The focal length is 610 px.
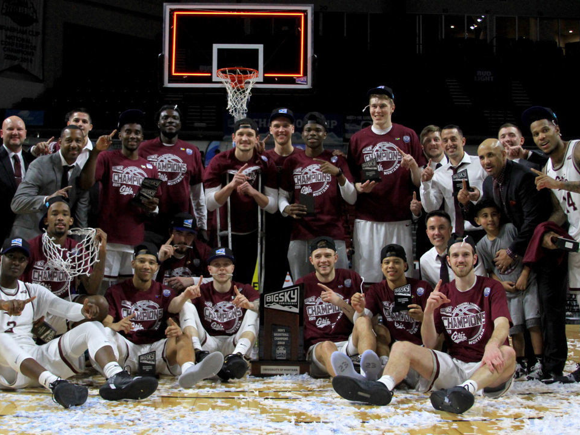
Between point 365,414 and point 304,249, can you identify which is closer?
point 365,414

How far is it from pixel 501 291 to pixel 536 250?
0.78m

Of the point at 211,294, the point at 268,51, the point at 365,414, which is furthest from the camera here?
the point at 268,51

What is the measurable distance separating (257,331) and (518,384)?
2304 millimetres

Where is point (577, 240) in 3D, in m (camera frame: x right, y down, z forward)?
(2.49, 0.20, 5.34)

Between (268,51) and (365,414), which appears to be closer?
(365,414)

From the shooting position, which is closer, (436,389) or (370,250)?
(436,389)

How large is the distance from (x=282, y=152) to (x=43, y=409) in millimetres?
3610

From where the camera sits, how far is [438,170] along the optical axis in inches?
253

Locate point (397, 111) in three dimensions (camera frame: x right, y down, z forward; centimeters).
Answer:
(345, -342, 1964)

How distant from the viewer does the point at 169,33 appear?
30.4 feet

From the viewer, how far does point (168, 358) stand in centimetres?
519

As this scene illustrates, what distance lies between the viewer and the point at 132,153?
20.5 feet

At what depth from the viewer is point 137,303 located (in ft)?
17.7

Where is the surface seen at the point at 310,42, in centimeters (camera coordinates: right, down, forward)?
(30, -266, 918)

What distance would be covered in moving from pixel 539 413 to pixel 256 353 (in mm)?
2681

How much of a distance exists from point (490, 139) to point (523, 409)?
242cm

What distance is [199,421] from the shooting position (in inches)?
145

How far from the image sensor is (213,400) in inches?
172

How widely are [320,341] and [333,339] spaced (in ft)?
0.41

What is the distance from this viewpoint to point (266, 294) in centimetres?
543

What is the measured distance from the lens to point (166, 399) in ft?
14.3

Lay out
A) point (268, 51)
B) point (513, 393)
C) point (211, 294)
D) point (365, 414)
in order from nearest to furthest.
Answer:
point (365, 414) < point (513, 393) < point (211, 294) < point (268, 51)
